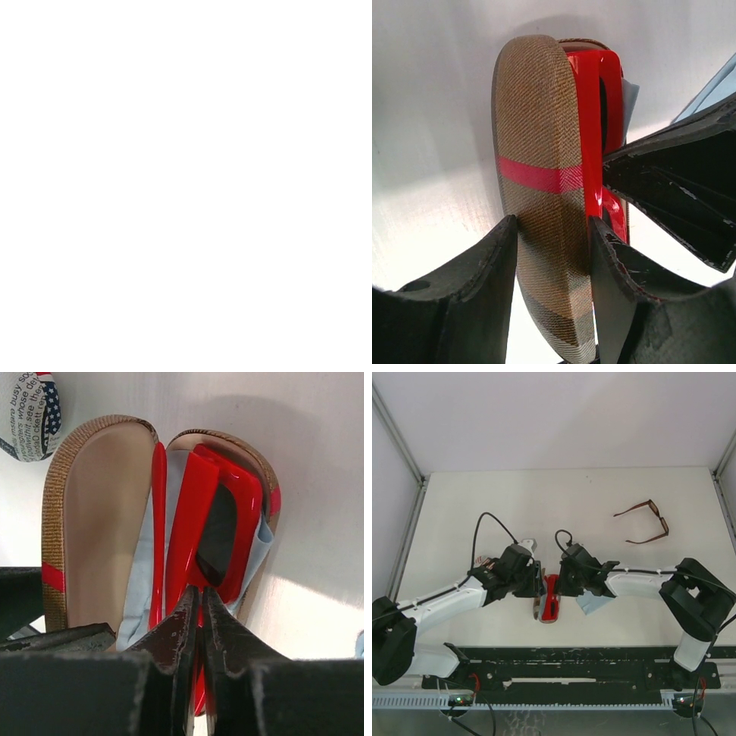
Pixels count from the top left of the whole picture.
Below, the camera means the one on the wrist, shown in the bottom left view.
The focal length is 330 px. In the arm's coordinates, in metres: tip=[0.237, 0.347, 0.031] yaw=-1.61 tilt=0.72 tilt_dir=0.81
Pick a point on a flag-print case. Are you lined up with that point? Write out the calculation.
Flag-print case: pixel (8, 402)
Going straight down, the gripper lands at: (226, 570)
Error right in the picture ≈ -0.109 m
Error up in the picture ≈ 0.080 m
Picture right, in the arm's axes = (cos(yaw), sin(yaw)) = (cos(-1.61), sin(-1.61)) = (-0.039, -0.999)
Picture up, in the arm's axes = (-sin(yaw), cos(yaw)) = (0.999, -0.039)
Move = error right × picture right + error up × picture up = -0.109 × (-0.039, -0.999) + 0.080 × (0.999, -0.039) = (0.084, 0.106) m
New position = tip + move = (0.237, 0.347) + (0.084, 0.106) = (0.321, 0.453) m
Length of the move = √(0.084² + 0.106²) = 0.135 m
Lined up (within 0.02 m)? 0.135 ≥ 0.02, so no
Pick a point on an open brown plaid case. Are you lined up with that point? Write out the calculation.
Open brown plaid case: pixel (99, 516)
Going straight down, the gripper lands at: (226, 570)
Error right in the picture ≈ -0.030 m
Error up in the picture ≈ 0.039 m
Picture right, in the arm's axes = (cos(yaw), sin(yaw)) = (cos(-1.61), sin(-1.61)) = (-0.039, -0.999)
Picture up, in the arm's axes = (-sin(yaw), cos(yaw)) = (0.999, -0.039)
Move = error right × picture right + error up × picture up = -0.030 × (-0.039, -0.999) + 0.039 × (0.999, -0.039) = (0.040, 0.028) m
New position = tip + move = (0.237, 0.347) + (0.040, 0.028) = (0.277, 0.375) m
Length of the move = √(0.040² + 0.028²) = 0.049 m
Lined up (within 0.02 m)? 0.049 ≥ 0.02, so no
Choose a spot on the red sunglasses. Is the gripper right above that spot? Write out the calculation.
Red sunglasses: pixel (194, 516)
Going straight down, the gripper lands at: (226, 570)
Error right in the picture ≈ 0.004 m
Error up in the picture ≈ 0.040 m
Picture right, in the arm's axes = (cos(yaw), sin(yaw)) = (cos(-1.61), sin(-1.61)) = (-0.039, -0.999)
Picture up, in the arm's axes = (-sin(yaw), cos(yaw)) = (0.999, -0.039)
Move = error right × picture right + error up × picture up = 0.004 × (-0.039, -0.999) + 0.040 × (0.999, -0.039) = (0.040, -0.006) m
New position = tip + move = (0.237, 0.347) + (0.040, -0.006) = (0.277, 0.341) m
Length of the move = √(0.040² + (-0.006)²) = 0.040 m
Lined up (within 0.02 m)? 0.040 ≥ 0.02, so no
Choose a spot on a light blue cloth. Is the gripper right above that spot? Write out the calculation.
Light blue cloth: pixel (141, 577)
Going straight down, the gripper lands at: (226, 570)
Error right in the picture ≈ -0.033 m
Error up in the picture ≈ -0.001 m
Picture right, in the arm's axes = (cos(yaw), sin(yaw)) = (cos(-1.61), sin(-1.61)) = (-0.039, -0.999)
Picture up, in the arm's axes = (-sin(yaw), cos(yaw)) = (0.999, -0.039)
Move = error right × picture right + error up × picture up = -0.033 × (-0.039, -0.999) + (-0.001) × (0.999, -0.039) = (0.000, 0.033) m
New position = tip + move = (0.237, 0.347) + (0.000, 0.033) = (0.237, 0.380) m
Length of the move = √(0.000² + 0.033²) = 0.033 m
Lined up (within 0.02 m)? 0.033 ≥ 0.02, so no
